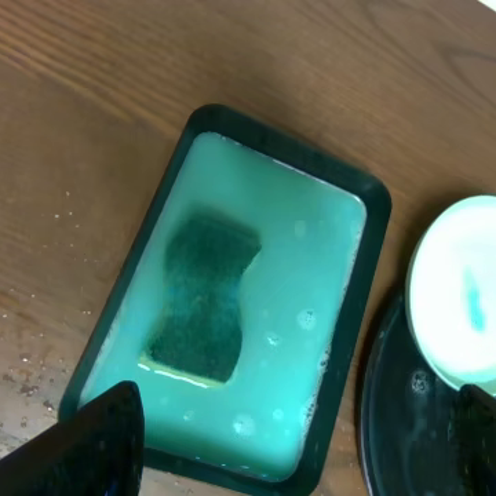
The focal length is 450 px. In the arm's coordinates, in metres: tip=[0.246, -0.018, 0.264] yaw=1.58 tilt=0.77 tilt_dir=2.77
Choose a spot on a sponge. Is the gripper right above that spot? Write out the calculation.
Sponge: at (204, 298)
Going straight down, the gripper lands at: (173, 374)
Error right in the picture ≈ 0.019 m
Error up in the picture ≈ 0.059 m
Picture right, in the arm's axes = (cos(yaw), sin(yaw)) = (cos(1.58), sin(1.58)) = (-0.009, 1.000)
Picture up, in the arm's axes = (-sin(yaw), cos(yaw)) = (-1.000, -0.009)
Move = error right × picture right + error up × picture up = 0.019 × (-0.009, 1.000) + 0.059 × (-1.000, -0.009) = (-0.059, 0.018) m
New position = tip + move = (0.246, -0.018) + (-0.059, 0.018) = (0.187, 0.000) m
Length of the move = √((-0.059)² + 0.018²) = 0.062 m
Lined up (within 0.02 m)? 0.062 ≥ 0.02, so no
